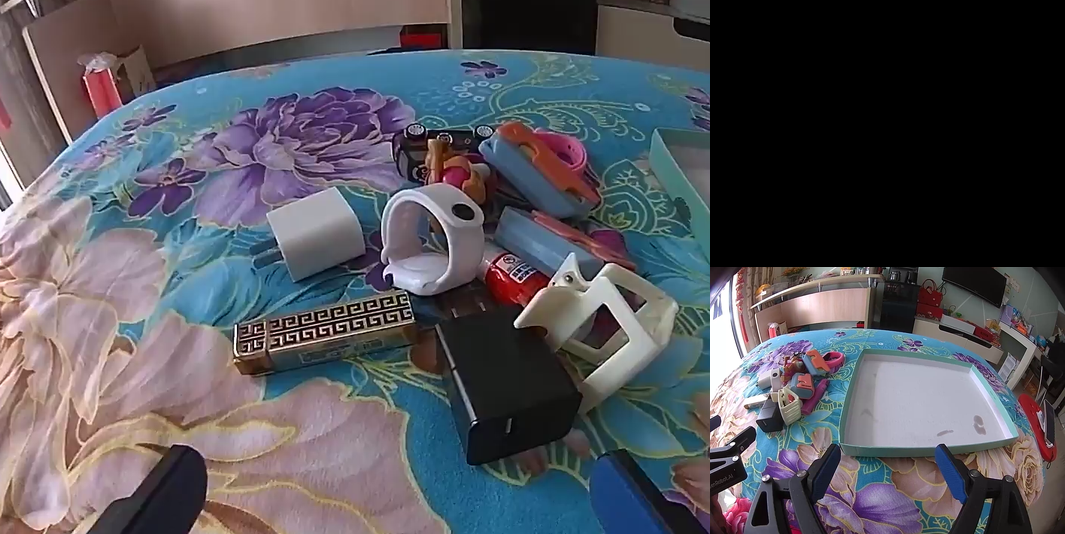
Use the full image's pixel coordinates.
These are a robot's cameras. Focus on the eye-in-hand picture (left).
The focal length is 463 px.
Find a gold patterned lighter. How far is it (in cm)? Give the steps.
Pixel: (323, 330)
Endpoints: (234, 352), (413, 315)
Apparent span = sqrt((413 - 234)**2 + (352 - 315)**2) = 183 px
True span ~ 8.0 cm
Depth = focal length * true span / apparent span = 463 * 8.0 / 183 = 20.2 cm
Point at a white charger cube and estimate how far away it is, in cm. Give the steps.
Pixel: (315, 232)
Endpoints: (279, 249), (356, 216)
Apparent span = sqrt((356 - 279)**2 + (249 - 216)**2) = 84 px
True span ~ 4.2 cm
Depth = focal length * true span / apparent span = 463 * 4.2 / 84 = 23.2 cm
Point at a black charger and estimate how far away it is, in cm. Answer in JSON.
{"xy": [507, 389], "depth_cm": 15.2}
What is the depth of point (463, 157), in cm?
24.7
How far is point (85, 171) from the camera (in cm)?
35.7
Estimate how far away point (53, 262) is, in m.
0.271
